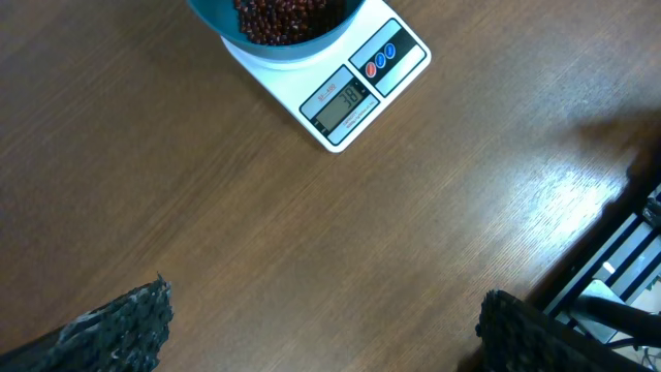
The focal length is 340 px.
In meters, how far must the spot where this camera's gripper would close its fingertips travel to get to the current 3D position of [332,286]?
0.27

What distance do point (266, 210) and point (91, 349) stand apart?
0.967 feet

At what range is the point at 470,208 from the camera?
36.1 centimetres

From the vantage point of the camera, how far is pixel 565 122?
36.9 cm

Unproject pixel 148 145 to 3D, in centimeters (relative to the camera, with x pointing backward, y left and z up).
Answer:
(-36.3, 19.9, 4.5)

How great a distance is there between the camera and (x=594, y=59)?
375 mm

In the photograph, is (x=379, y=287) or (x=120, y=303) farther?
(x=379, y=287)

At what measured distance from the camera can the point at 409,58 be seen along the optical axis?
355 mm

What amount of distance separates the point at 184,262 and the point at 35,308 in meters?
0.16

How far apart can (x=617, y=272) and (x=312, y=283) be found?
1.032 ft

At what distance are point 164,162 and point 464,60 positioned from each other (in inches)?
13.73

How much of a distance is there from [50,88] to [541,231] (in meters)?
0.56

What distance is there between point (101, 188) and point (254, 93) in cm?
19.4

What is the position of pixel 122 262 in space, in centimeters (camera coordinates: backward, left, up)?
(-35.4, 22.2, -8.1)

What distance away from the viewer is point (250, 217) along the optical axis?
358 mm

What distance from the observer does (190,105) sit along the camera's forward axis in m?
0.37

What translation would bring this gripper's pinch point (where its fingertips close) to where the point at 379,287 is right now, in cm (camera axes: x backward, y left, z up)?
(-25.9, -5.2, -7.3)

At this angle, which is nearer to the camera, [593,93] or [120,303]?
[120,303]

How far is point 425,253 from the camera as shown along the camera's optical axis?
1.172ft

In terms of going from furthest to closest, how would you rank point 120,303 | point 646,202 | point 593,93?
point 593,93 → point 646,202 → point 120,303

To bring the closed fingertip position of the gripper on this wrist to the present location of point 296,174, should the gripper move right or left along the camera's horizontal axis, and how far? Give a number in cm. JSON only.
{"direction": "left", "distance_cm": 3.6}

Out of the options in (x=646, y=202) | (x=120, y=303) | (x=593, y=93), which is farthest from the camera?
(x=593, y=93)

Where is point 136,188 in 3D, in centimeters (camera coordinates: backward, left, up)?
(-35.9, 21.0, -0.2)

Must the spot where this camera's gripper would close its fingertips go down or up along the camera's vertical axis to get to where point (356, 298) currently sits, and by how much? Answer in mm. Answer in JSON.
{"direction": "down", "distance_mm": 84}

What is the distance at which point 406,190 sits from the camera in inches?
14.25

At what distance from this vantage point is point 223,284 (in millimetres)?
353
